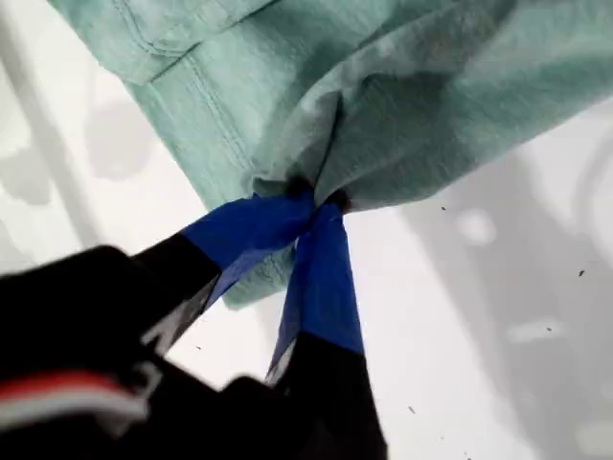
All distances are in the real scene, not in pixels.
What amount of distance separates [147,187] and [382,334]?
16.4 centimetres

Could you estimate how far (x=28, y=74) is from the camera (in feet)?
0.995

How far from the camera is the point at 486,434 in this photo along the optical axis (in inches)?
9.03

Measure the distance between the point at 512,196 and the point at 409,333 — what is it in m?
0.086

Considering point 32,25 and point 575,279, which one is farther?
point 32,25

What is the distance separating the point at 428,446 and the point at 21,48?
336 millimetres

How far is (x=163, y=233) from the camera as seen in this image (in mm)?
297

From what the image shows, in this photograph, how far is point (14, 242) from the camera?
415mm

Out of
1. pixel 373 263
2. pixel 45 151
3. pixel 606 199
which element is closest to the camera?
pixel 606 199

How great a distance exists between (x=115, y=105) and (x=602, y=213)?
0.247m

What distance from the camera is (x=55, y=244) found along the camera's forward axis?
0.378 meters

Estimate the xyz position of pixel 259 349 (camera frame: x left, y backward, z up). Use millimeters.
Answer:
(28, -295, -75)

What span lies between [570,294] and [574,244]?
0.021 m

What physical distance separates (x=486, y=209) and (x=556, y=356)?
0.069m

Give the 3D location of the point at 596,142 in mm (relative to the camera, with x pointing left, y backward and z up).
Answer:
(-97, -157, 29)

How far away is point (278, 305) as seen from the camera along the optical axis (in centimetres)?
27.1

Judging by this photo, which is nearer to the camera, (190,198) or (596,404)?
(596,404)

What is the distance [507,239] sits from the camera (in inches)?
7.32

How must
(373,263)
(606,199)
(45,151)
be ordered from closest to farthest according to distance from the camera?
1. (606,199)
2. (373,263)
3. (45,151)

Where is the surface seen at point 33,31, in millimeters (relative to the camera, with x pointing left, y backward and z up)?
(162, -283, 119)

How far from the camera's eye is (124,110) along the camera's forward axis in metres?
0.270

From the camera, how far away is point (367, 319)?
24.0 cm

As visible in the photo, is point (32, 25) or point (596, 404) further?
point (32, 25)
